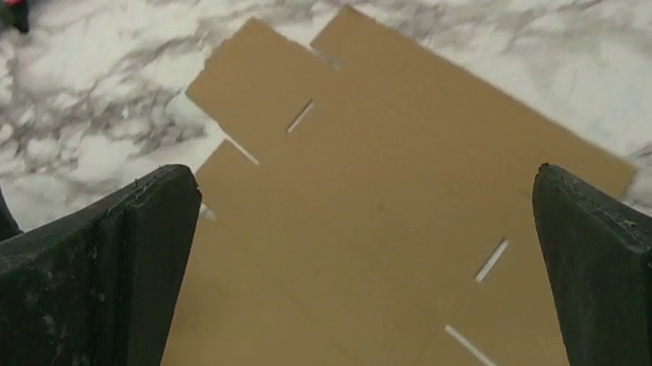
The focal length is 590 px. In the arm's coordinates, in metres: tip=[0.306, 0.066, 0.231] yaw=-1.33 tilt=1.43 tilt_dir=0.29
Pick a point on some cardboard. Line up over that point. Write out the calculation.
Cardboard: pixel (369, 203)
Going straight down, the gripper lands at: (493, 330)
Error right in the image ~ -0.073 m
Error up in the image ~ 0.084 m
Image right, in the arm's axes = (cos(yaw), sin(yaw)) = (cos(-1.33), sin(-1.33)) = (0.238, -0.971)
Image up, in the arm's axes = (-sin(yaw), cos(yaw)) = (0.971, 0.238)
Move = error right * image right + error up * image up = -0.073 * (0.238, -0.971) + 0.084 * (0.971, 0.238) = (0.064, 0.091) m
Target = tip + move = (0.306, 0.066) + (0.064, 0.091) = (0.370, 0.157) m
Length of the move = sqrt(0.064**2 + 0.091**2) = 0.111 m
Lined up before moving (within 0.02 m)? 0.111 >= 0.02, so no
